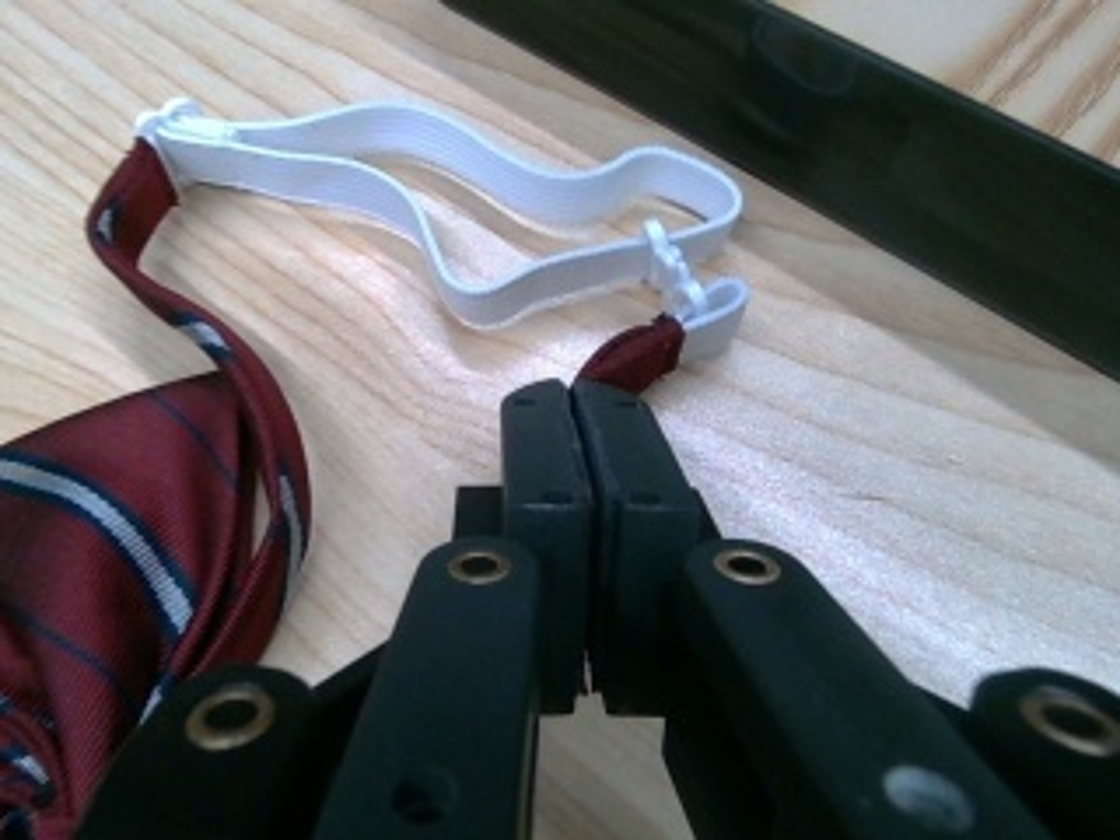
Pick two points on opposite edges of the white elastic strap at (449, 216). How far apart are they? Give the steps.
Physical size ≈ 9.5 cm
Endpoints: (168, 169), (700, 259)
Apparent size = √((700 - 168)² + (259 - 169)²) = 540 px
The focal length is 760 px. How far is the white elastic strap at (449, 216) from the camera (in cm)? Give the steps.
Depth = focal length × physical size / apparent size = 760 × 9.5 / 540 = 13.4 cm
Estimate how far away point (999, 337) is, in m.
0.12
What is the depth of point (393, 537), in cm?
11.3
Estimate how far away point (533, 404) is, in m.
0.10
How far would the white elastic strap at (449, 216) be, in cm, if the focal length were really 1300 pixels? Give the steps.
Depth = focal length × physical size / apparent size = 1300 × 9.5 / 540 = 22.9 cm
